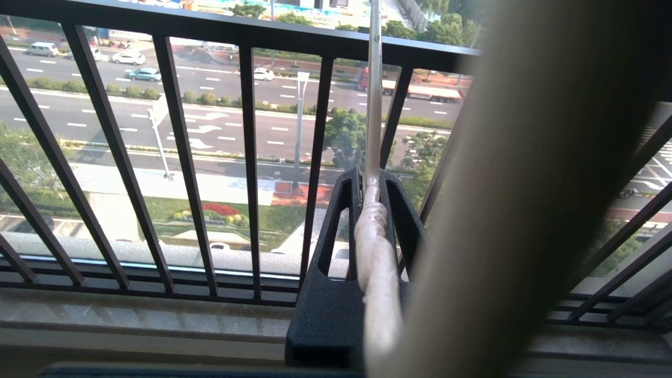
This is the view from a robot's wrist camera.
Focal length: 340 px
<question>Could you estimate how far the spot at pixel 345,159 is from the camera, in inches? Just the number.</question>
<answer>23.1</answer>
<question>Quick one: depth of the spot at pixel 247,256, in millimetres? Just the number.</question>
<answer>789</answer>
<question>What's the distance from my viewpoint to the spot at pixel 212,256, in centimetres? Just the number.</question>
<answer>77.7</answer>
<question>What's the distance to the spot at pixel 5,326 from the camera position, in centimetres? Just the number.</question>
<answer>77.3</answer>
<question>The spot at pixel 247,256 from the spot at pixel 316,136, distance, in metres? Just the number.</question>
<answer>0.383</answer>
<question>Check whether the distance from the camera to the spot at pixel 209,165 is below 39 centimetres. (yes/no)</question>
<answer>No</answer>
